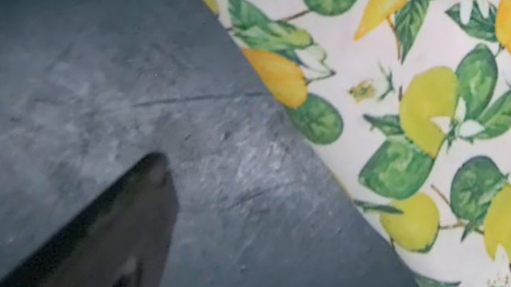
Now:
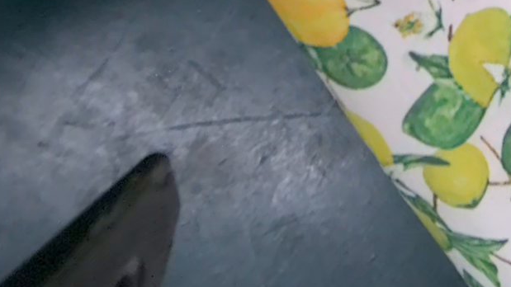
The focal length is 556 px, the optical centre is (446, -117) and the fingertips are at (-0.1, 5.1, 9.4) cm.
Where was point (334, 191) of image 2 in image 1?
[298, 167]
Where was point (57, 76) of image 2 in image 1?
[26, 57]
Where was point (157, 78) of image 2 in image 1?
[121, 58]
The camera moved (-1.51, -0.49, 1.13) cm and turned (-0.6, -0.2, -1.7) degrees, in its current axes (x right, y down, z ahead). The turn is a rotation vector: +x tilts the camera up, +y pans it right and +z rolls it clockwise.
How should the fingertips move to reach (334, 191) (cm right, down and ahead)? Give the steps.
Same point in image 1: (298, 167)
Lens distortion: small
Without the rotation = (298, 167) rotated by (0.6, 0.2, 1.7) degrees = (293, 155)
Shift in x = 293 - 334 = -41 px
Pixels from centre = 293 - 446 = -153 px
Depth = (focal length * move right - pixels from centre * move ahead) / shift = (556 * (-1.51) - (-153) * 1.13) / (-41) = (-839.56 - (-172.89)) / (-41) = -666.67 / (-41) = 16.3 cm
Right of the camera ≈ -3.3 cm
Down from the camera ≈ 8.5 cm
From the fingertips = (right, down, depth) - fingertips = (-3.3, 8.5, 16.3) - (-0.1, 5.1, 9.4) = (-3.2, 3.4, 6.9) cm
Would the fingertips close on that exact spot? no
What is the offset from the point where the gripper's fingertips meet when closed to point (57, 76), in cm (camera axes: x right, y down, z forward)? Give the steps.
Same point in image 1: (26, 57)
Lens distortion: small
Without the rotation = (26, 57) rotated by (0.6, 0.2, 1.7) degrees = (25, 38)
Shift in y = 38 - 76 = -38 px
Pixels from centre = 38 - (-117) = 155 px
Depth = (focal length * move down - pixels from centre * move ahead) / shift = (556 * (-0.49) - 155 * 1.13) / (-38) = (-272.44 - 175.15) / (-38) = -447.59 / (-38) = 11.8 cm
Right of the camera ≈ -8.3 cm
Down from the camera ≈ 3.9 cm
From the fingertips = (right, down, depth) - fingertips = (-8.3, 3.9, 11.8) - (-0.1, 5.1, 9.4) = (-8.2, -1.2, 2.4) cm
Would the fingertips close on that exact spot? no
